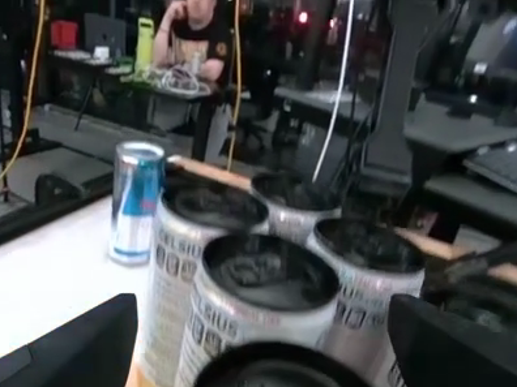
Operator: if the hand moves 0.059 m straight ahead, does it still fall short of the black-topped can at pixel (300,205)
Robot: yes
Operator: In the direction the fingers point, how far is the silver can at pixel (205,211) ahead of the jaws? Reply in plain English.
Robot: 0.091 m forward.
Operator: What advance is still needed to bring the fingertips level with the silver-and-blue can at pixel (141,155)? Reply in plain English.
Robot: Around 0.358 m to go.
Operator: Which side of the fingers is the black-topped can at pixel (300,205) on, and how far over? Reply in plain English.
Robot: It comes to 0.031 m to the right.
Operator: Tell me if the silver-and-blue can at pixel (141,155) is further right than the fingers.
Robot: no
